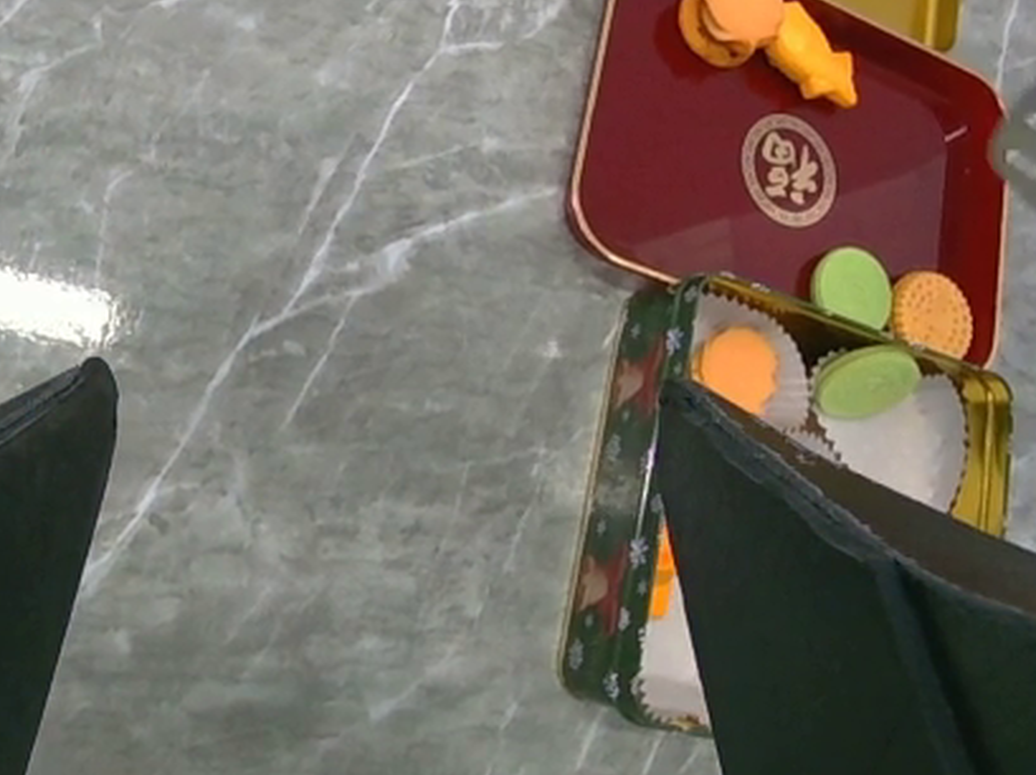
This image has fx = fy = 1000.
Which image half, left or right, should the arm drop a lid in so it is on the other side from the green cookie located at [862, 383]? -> Left.
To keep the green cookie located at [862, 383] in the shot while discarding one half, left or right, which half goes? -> Left.
